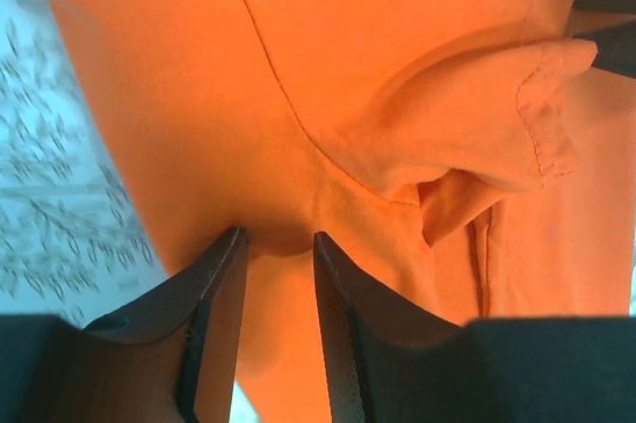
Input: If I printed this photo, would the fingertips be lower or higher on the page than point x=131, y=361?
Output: higher
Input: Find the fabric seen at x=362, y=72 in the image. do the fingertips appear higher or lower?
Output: lower
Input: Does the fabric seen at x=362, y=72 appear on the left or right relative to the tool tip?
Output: right
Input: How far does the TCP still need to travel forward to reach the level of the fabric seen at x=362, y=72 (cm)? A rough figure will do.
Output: 4 cm
